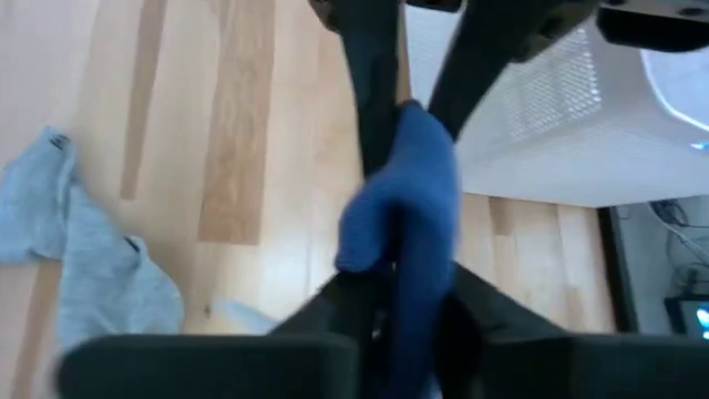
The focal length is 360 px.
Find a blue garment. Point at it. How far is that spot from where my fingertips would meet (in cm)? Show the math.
Where the fingertips would meet: pixel (394, 263), depth ≈ 10.9 cm
Blue garment: pixel (400, 216), depth ≈ 7.4 cm
Forward = object depth - fingertip depth = 7.4 - 10.9 = -3.5 cm
Right of the fingertips ≈ -0.2 cm
Down from the fingertips ≈ -1.5 cm
Distance = √(forward² + right² + down²) = √((-3.5)² + (-0.2)² + (-1.5)²) = 3.8 cm
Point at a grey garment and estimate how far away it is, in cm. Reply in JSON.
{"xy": [119, 295], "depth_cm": 22.3}
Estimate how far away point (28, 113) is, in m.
0.234
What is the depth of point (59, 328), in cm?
20.1
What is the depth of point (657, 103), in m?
0.184
